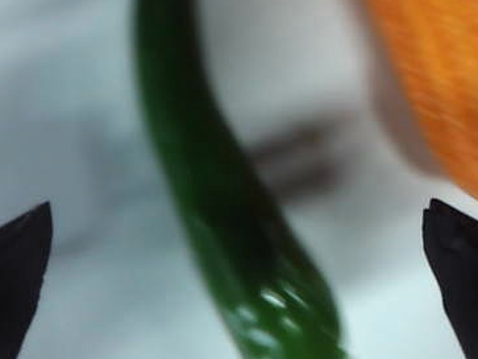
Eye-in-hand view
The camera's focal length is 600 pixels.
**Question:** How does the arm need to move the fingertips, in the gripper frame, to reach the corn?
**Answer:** 5.7 cm right, 3.9 cm up, 3.9 cm forward.

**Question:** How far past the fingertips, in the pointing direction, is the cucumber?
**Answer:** 2.7 cm.

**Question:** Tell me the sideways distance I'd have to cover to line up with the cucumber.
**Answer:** 0.6 cm left.

